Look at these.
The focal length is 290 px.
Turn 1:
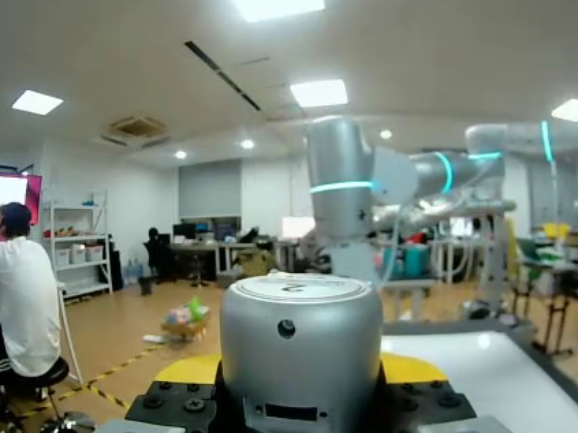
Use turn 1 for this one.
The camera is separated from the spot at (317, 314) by seven centimetres.
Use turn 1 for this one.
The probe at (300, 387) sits seven centimetres from the camera.
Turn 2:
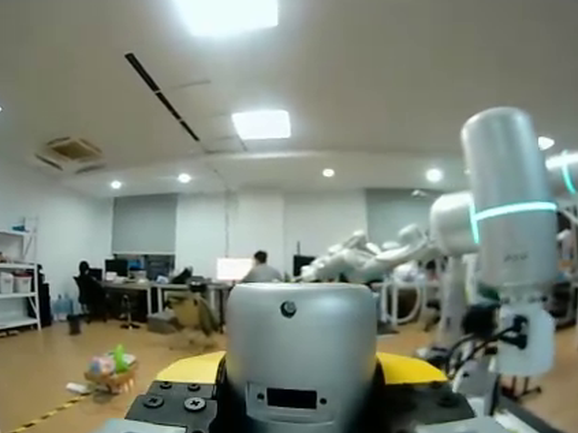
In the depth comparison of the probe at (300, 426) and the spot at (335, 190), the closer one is the probe at (300, 426).
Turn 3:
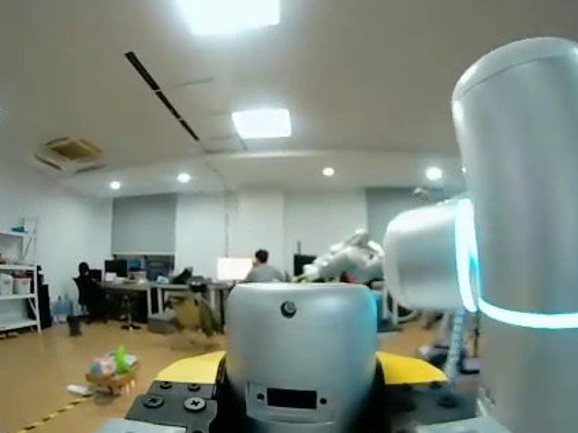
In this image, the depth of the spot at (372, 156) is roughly three hundred ninety-three centimetres.
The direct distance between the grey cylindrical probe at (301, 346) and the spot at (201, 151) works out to four hundred two centimetres.
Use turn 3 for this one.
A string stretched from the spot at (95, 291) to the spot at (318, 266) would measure four hundred sixty-three centimetres.
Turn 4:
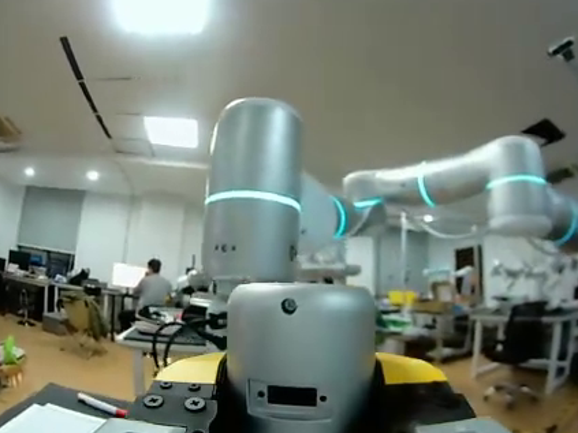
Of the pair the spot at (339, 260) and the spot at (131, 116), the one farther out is the spot at (131, 116).
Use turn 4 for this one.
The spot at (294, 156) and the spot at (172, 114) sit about two hundred eighty-six centimetres from each other.
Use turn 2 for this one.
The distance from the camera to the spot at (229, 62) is two hundred six centimetres.
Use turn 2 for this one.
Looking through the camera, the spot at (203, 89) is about two hundred forty-one centimetres away.
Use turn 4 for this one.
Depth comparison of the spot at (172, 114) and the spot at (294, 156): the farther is the spot at (172, 114).
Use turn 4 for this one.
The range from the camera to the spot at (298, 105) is two hundred fifty-six centimetres.
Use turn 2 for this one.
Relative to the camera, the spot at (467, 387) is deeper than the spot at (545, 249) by four centimetres.
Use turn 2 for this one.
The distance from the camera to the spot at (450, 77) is two hundred six centimetres.
